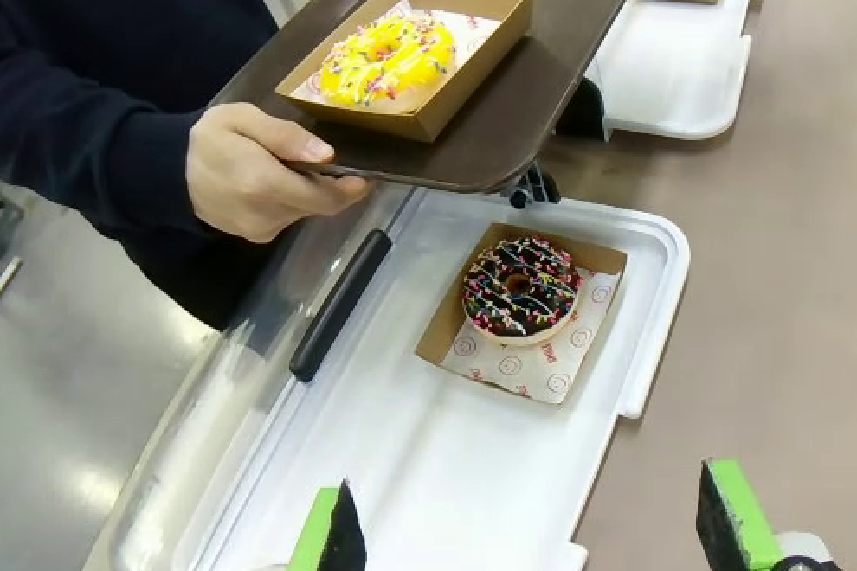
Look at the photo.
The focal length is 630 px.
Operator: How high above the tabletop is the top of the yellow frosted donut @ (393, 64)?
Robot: 23.8 centimetres.
